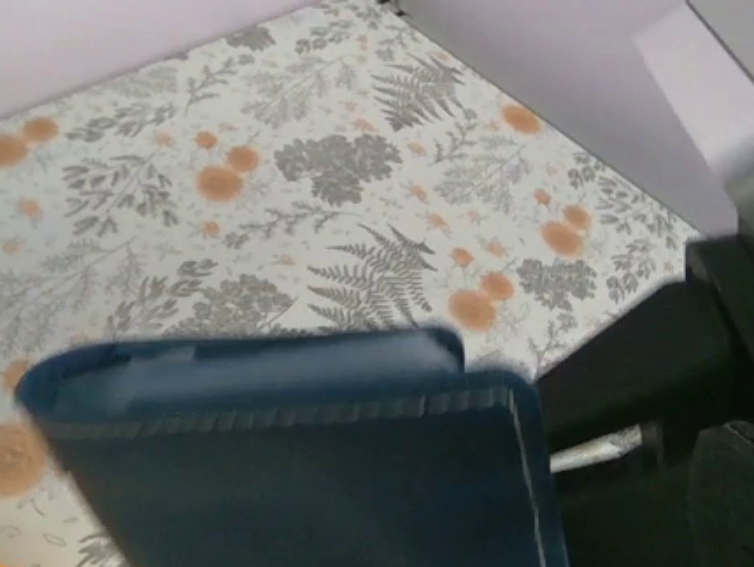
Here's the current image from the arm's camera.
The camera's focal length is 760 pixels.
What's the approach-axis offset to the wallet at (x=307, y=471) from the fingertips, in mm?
~13 millimeters.
